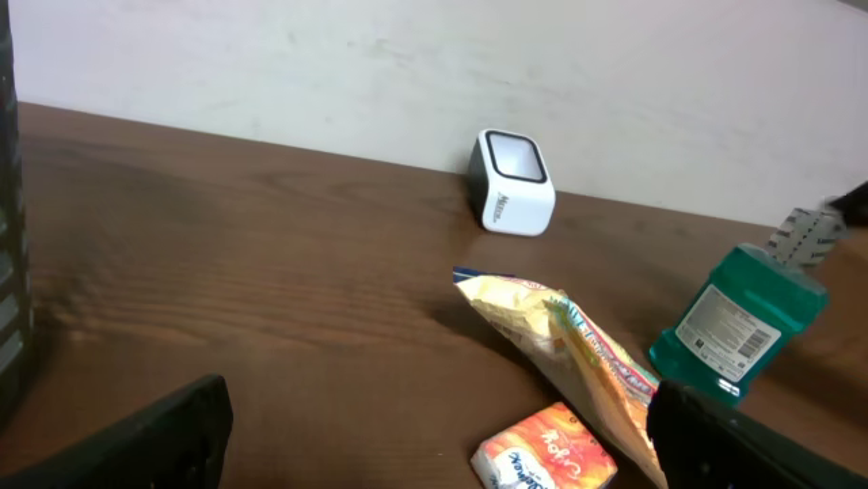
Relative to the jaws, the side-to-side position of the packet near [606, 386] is 105mm right.
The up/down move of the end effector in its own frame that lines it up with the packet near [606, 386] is 125mm down.
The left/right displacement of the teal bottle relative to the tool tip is 233mm right.
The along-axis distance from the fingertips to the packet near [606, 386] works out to 134mm.
